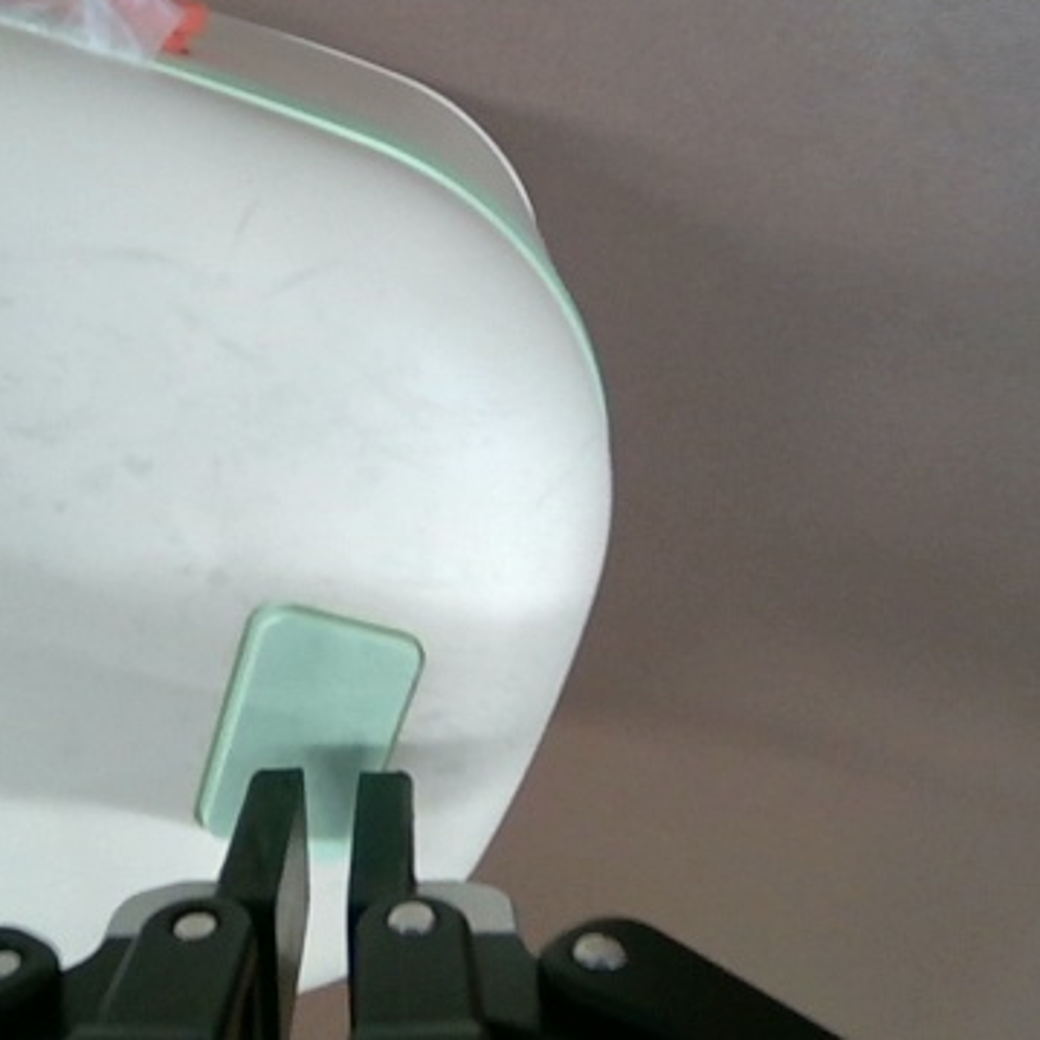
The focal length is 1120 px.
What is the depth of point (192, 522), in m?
0.154
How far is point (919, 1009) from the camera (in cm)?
42.4
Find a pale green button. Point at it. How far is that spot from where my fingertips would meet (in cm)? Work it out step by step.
Where the fingertips would meet: pixel (339, 805), depth ≈ 15.5 cm
Pale green button: pixel (323, 682), depth ≈ 16.2 cm
Ahead = object depth − fingertip depth = 16.2 − 15.5 = 0.7 cm
Right of the fingertips ≈ -0.3 cm
Down from the fingertips ≈ -1.6 cm
Total distance = √(ahead² + right² + down²) = √(0.7² + (-0.3)² + (-1.6)²) = 1.8 cm
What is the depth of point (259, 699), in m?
0.164
